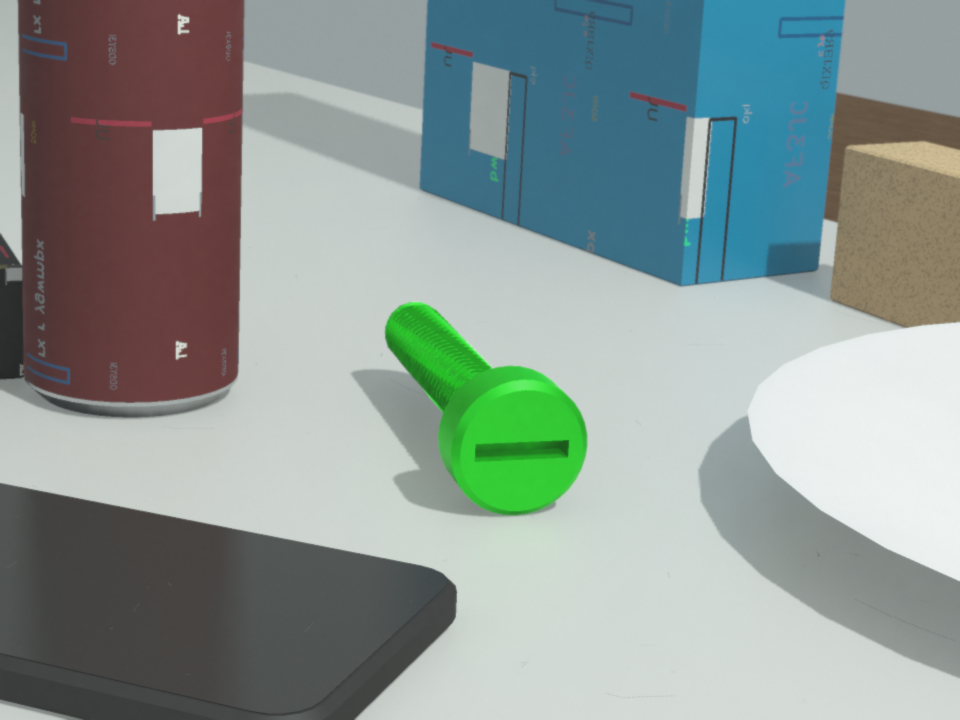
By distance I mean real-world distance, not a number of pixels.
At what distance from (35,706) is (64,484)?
0.11 metres

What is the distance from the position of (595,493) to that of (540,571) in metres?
0.05

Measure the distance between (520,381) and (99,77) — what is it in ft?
0.40

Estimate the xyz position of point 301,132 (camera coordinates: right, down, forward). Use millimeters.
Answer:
(-80, -102, 868)

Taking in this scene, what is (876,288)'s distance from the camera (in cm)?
59.6

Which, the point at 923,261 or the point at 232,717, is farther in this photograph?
the point at 923,261

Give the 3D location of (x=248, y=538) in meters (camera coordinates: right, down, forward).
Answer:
(-0.045, 0.034, 0.374)

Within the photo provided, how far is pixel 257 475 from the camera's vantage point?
43.3cm

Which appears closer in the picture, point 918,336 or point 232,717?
point 232,717

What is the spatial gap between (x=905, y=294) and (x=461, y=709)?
11.82 inches

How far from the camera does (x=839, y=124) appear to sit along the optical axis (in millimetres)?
5871

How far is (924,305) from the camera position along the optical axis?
57.9cm

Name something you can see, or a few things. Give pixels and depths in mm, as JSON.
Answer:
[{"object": "bolt", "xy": [492, 417], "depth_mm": 407}]

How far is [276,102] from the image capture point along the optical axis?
0.95 meters

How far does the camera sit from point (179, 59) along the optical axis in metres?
0.44

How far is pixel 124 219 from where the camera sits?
1.477 ft

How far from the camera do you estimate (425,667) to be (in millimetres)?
342

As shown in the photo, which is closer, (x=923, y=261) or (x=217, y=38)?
(x=217, y=38)
